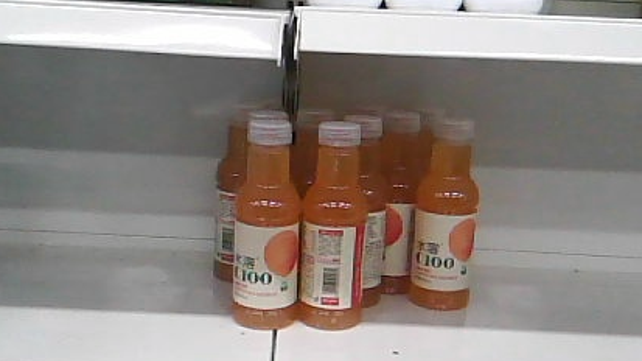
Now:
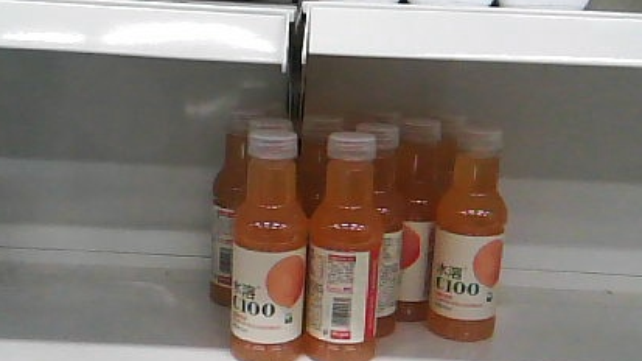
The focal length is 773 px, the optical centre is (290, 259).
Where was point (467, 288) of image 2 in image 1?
[443, 262]
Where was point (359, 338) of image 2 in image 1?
[347, 304]
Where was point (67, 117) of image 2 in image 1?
[83, 111]
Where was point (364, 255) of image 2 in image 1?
[351, 230]
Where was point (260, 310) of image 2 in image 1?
[258, 279]
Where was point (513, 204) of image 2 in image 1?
[485, 189]
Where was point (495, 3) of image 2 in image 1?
[461, 8]
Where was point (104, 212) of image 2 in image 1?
[116, 198]
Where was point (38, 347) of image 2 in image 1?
[61, 314]
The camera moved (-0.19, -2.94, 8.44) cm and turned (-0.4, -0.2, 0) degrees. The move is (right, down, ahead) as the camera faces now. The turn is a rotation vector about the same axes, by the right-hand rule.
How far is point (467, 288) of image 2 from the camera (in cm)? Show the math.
Same point in image 1: (443, 262)
Lens distortion: small
Corrected for the turn = (443, 262) rotated by (0.4, 0.2, 0) degrees = (446, 257)
Disparity in y = 257 - 288 = -31 px
Pixels from centre = 257 - 259 = -2 px
Depth = (focal length * move down - pixels from centre * move ahead) / disparity = (773 * (-2.94) - (-2) * 8.44) / (-31) = (-2272.62 - (-16.88)) / (-31) = -2255.74 / (-31) = 72.8 cm
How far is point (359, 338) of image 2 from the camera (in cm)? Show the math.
Same point in image 1: (347, 304)
Lens distortion: small
Corrected for the turn = (347, 304) rotated by (0.4, 0.2, 0) degrees = (350, 299)
Disparity in y = 299 - 338 = -39 px
Pixels from centre = 299 - 259 = 40 px
Depth = (focal length * move down - pixels from centre * move ahead) / disparity = (773 * (-2.94) - 40 * 8.44) / (-39) = (-2272.62 - 337.6) / (-39) = -2610.22 / (-39) = 66.9 cm
